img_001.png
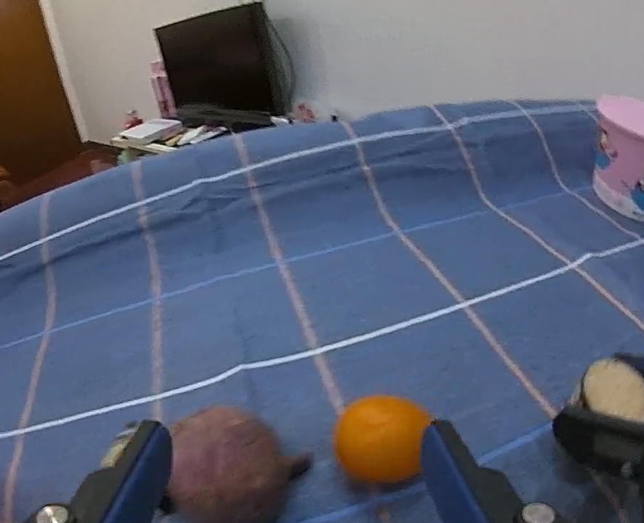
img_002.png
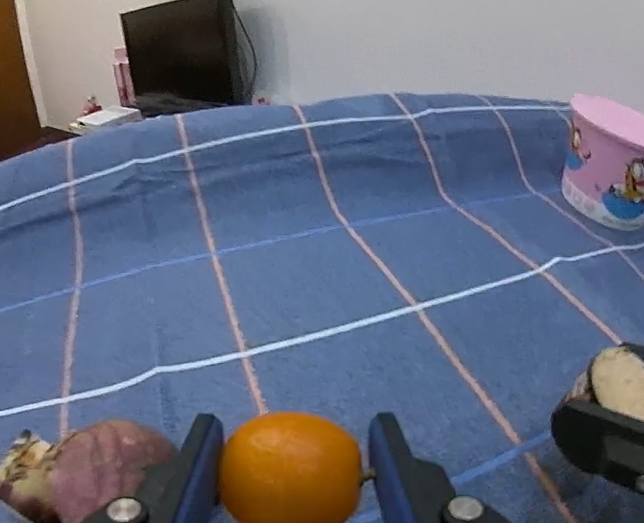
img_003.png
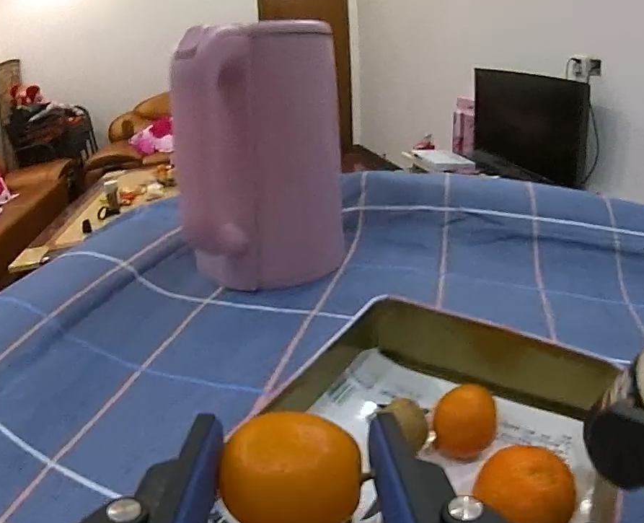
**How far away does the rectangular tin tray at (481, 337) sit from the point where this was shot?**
22.8 cm

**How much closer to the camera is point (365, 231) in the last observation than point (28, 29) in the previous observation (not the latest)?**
254.9 cm

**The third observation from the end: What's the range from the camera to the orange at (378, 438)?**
15.1 cm

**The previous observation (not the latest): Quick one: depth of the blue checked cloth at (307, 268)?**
25.3 cm

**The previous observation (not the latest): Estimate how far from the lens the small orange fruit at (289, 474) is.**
9.5 cm

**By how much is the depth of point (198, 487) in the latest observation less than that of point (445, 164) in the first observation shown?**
27.0 cm

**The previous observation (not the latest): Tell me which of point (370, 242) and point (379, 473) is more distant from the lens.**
Point (370, 242)

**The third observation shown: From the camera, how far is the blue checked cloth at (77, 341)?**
27.3 cm

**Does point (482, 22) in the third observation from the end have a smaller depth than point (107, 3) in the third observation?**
Yes

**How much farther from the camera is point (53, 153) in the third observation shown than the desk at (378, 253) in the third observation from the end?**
291.7 cm

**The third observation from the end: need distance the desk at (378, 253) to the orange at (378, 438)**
16.4 cm

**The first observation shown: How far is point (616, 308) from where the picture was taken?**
22.1 cm

